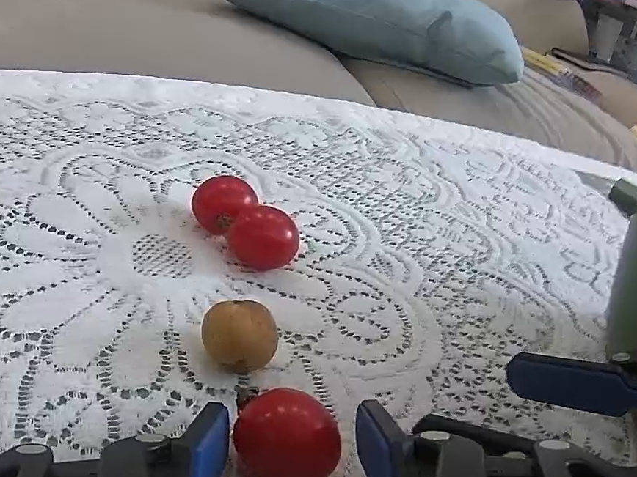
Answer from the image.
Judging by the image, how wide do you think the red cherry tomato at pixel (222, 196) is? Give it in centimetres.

roughly 2.9 cm

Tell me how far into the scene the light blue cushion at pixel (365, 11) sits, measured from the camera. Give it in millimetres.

About 664 mm from the camera.

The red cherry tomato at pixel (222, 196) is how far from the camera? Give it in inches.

10.0 in from the camera.

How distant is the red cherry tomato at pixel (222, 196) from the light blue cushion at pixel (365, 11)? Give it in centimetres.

Around 53.7 cm.

